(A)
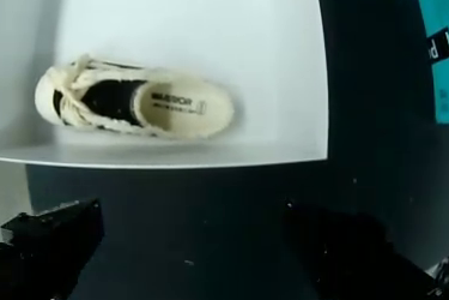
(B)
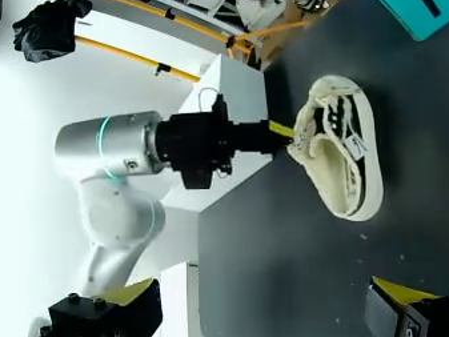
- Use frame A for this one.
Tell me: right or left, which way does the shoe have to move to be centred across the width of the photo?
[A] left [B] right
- [B] right
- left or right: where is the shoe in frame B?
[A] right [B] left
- [A] right
